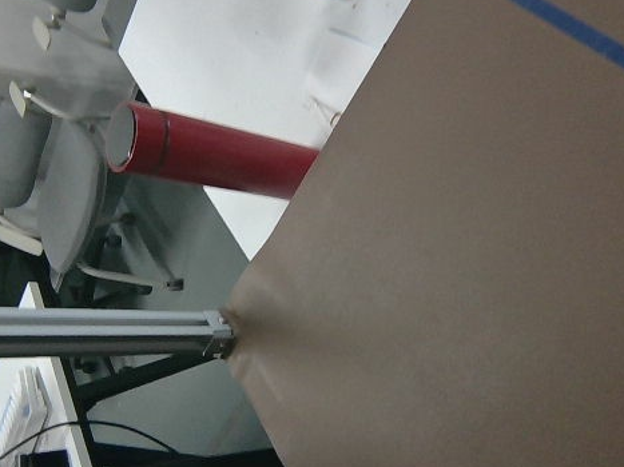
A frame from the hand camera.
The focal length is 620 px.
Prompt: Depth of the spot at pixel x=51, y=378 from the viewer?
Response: 38.4 in.

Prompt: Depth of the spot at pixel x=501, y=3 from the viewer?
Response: 16.1 in.

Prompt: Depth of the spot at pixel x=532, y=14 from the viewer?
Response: 15.5 in.

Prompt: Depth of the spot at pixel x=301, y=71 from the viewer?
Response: 26.9 in.

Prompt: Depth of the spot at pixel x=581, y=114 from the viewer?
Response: 14.3 in.

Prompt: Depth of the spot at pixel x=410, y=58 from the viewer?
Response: 18.1 in.

